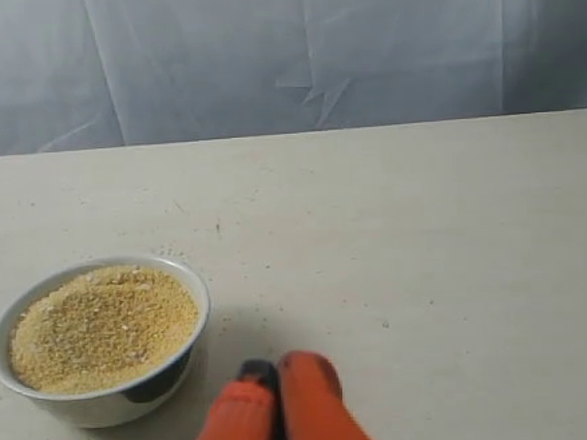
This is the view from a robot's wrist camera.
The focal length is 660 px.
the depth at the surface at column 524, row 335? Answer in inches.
16.6 in
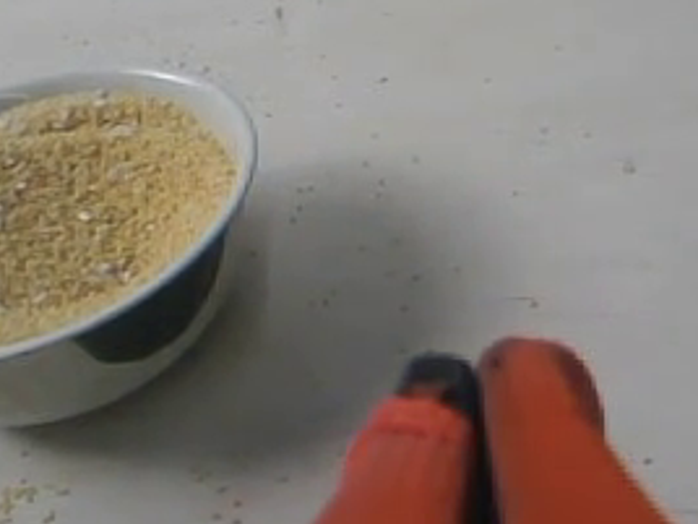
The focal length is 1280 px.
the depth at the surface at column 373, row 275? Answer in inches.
15.6 in
